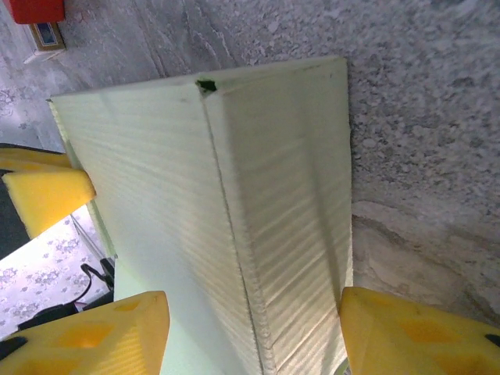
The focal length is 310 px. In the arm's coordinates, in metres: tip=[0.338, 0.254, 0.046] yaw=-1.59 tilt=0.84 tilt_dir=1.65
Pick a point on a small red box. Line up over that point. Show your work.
Small red box: at (41, 15)
Going straight down, the gripper lands at: (254, 303)
Offset right in the image ~ -0.212 m
Offset up in the image ~ 0.081 m
Image right, in the arm's axes = (cos(yaw), sin(yaw)) = (cos(-1.59), sin(-1.59)) = (-0.019, -1.000)
Image up, in the arm's axes = (-sin(yaw), cos(yaw)) = (1.000, -0.019)
Move = offset right * image right + offset up * image up = -0.212 * (-0.019, -1.000) + 0.081 * (1.000, -0.019) = (0.085, 0.210) m
New position = tip + move = (0.338, 0.254) + (0.085, 0.210) = (0.423, 0.464) m
Distance to move = sqrt(0.085**2 + 0.210**2) = 0.227 m
Lined up before moving (within 0.02 m)? 0.227 >= 0.02, so no
